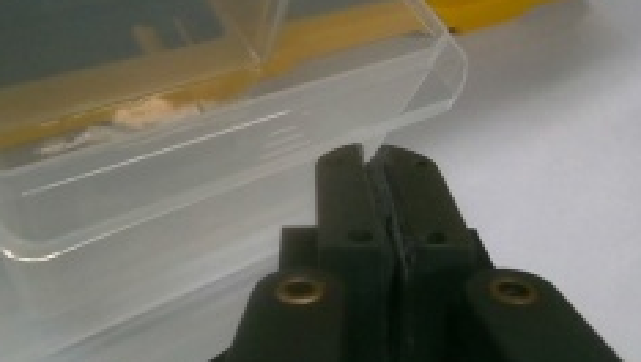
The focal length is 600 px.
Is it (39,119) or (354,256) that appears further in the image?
(39,119)

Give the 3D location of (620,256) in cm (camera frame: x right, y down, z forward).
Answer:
(13.6, 3.4, 27.2)

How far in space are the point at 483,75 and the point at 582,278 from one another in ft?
0.38

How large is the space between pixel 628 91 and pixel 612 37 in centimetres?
4.7

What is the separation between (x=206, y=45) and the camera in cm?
22.0

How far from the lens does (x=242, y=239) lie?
0.22 meters

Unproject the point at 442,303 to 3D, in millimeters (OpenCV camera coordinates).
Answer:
(16, 16, 80)

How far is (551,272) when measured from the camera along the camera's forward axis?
0.838ft

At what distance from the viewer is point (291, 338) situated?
6.6cm

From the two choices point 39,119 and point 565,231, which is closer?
point 39,119

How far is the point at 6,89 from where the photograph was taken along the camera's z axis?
0.19 m

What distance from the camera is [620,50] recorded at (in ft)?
1.18

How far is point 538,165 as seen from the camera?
28.7 centimetres

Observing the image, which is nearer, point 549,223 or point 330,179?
point 330,179

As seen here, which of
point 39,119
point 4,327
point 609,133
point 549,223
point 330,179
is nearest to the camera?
point 330,179

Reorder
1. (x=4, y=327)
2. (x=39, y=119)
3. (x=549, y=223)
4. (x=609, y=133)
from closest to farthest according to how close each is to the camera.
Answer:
(x=4, y=327) → (x=39, y=119) → (x=549, y=223) → (x=609, y=133)

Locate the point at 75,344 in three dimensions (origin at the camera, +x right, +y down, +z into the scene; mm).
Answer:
(-77, 51, 186)

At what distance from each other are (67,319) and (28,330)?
11 millimetres

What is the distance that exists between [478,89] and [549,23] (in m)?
0.09

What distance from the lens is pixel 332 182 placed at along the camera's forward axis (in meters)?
0.10

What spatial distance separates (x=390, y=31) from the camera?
0.18 metres

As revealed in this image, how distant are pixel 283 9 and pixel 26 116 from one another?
9.7cm
